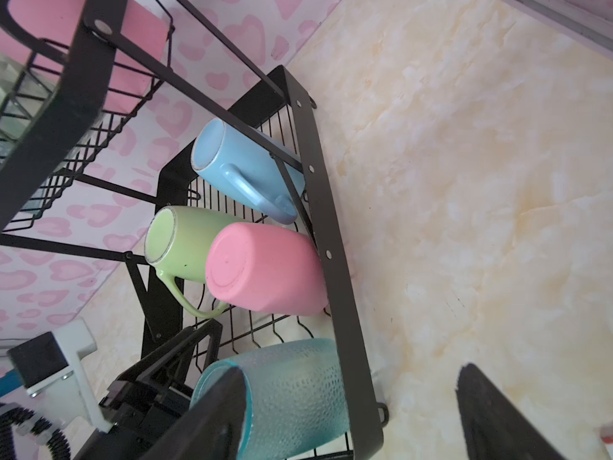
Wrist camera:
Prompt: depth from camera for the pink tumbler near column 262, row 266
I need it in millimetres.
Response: 215

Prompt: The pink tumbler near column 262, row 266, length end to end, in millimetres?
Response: 100

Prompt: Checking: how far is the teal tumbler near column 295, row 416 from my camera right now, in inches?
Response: 7.3

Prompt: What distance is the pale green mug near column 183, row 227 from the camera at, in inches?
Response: 11.1

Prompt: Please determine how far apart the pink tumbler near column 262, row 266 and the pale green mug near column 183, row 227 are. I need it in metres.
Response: 0.123

